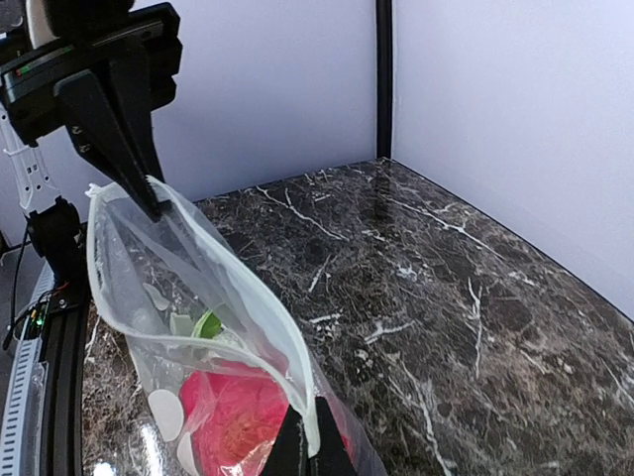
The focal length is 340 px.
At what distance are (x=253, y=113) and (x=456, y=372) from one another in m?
0.642

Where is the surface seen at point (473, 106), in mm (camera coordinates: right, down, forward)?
(322, -257, 574)

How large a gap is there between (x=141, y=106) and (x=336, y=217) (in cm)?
49.2

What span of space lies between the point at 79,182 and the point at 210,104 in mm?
342

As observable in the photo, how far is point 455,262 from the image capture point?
0.482 m

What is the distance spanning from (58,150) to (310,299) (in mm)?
617

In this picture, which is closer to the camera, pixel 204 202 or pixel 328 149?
pixel 204 202

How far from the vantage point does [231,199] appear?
0.698 m

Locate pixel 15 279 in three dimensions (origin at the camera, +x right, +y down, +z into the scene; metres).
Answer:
(-0.570, 0.078, 0.488)

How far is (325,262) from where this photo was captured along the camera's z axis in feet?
1.654

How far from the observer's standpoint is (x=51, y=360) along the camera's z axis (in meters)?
0.348

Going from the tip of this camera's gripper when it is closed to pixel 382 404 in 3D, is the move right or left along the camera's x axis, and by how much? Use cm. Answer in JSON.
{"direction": "right", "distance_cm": 7.5}

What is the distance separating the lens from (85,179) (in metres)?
0.637

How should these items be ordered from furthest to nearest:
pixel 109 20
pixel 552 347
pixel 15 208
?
pixel 15 208
pixel 552 347
pixel 109 20

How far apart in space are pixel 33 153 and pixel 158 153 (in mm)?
322

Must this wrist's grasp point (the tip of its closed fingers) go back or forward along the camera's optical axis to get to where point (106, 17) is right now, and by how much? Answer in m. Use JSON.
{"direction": "forward", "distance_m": 0.025}

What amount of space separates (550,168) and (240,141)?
24.72 inches

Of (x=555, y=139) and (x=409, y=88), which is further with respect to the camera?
(x=409, y=88)

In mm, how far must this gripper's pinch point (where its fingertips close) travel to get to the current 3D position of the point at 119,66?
161

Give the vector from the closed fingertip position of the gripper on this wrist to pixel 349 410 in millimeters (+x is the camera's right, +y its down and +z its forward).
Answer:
(41, 116, 211)

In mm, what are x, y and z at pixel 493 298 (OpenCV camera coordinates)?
(254, 82, 412)

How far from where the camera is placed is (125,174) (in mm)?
136

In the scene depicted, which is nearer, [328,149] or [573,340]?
[573,340]

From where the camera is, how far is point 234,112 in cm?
69.7

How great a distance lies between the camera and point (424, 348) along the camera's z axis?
14.17 inches

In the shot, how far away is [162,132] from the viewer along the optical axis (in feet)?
2.131

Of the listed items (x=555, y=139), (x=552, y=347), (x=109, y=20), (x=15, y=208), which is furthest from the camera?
(x=15, y=208)
